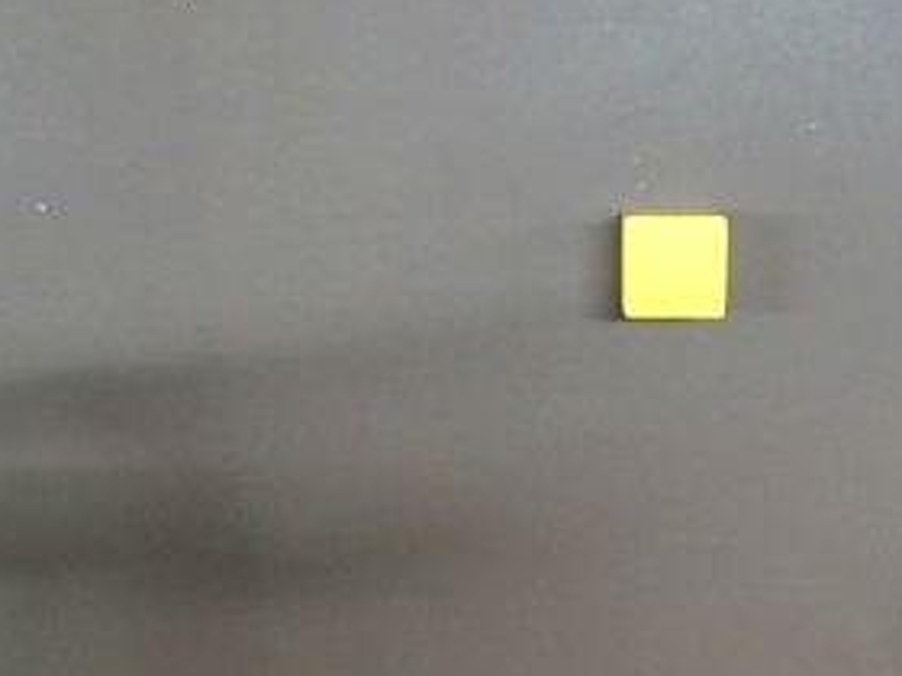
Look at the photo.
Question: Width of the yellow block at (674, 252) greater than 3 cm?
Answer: yes

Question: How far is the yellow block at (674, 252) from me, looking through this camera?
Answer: 62.3 cm

